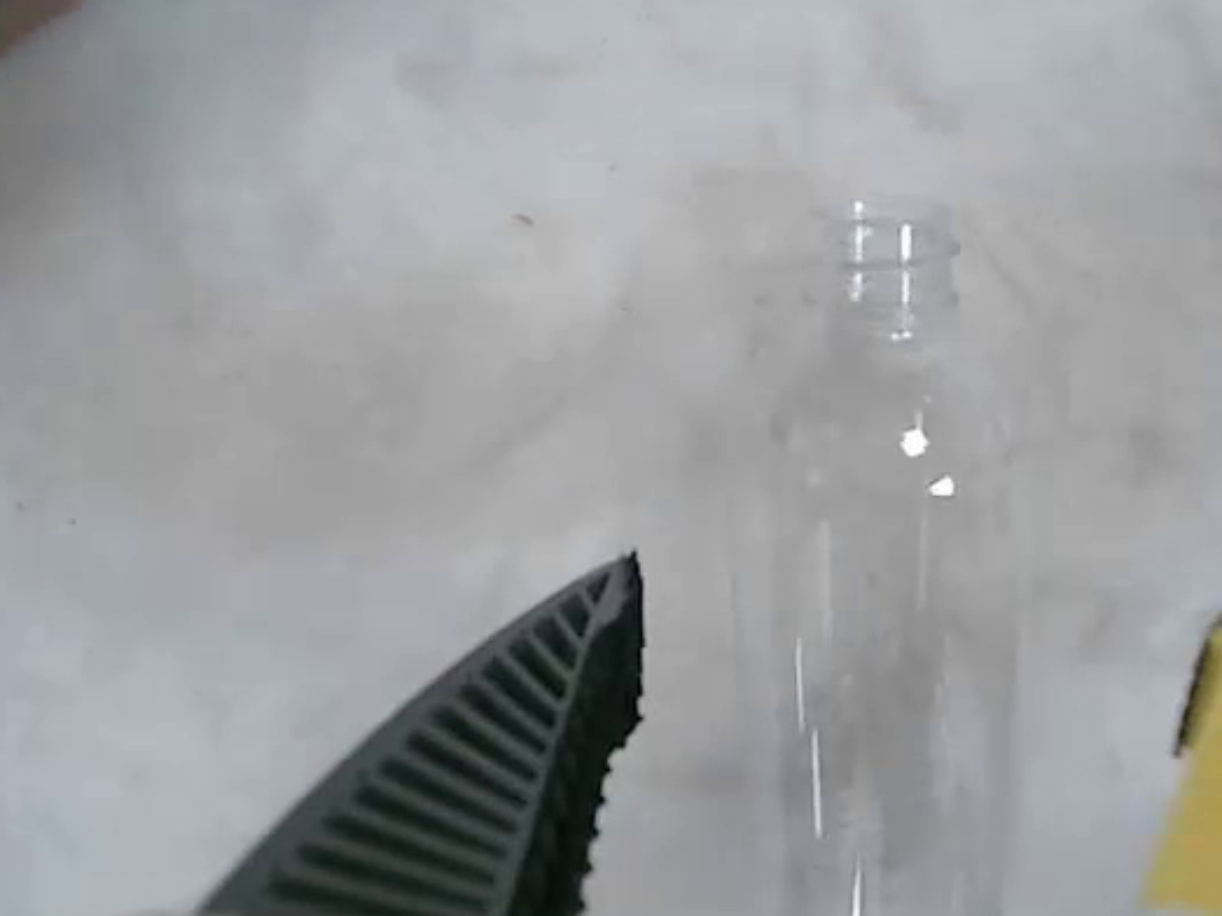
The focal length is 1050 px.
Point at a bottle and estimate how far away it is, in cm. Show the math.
Pixel: (875, 568)
Edges: (737, 596), (1012, 587)
Apparent size = √((1012 − 737)² + (596 − 587)²) = 275 px
Real size ≈ 4.7 cm
Depth = focal length × real size ÷ apparent size = 1050 × 4.7 ÷ 275 = 17.9 cm
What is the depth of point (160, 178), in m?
0.168
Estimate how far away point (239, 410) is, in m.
0.180
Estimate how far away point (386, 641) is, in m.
0.193
